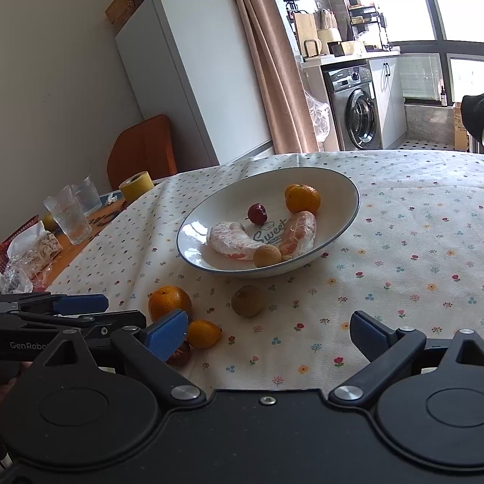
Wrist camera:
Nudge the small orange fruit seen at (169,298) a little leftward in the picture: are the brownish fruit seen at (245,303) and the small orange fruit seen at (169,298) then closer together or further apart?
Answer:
Further apart
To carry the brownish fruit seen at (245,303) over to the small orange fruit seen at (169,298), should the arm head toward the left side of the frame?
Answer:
Yes
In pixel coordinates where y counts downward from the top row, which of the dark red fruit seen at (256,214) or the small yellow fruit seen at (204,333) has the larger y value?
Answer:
The small yellow fruit
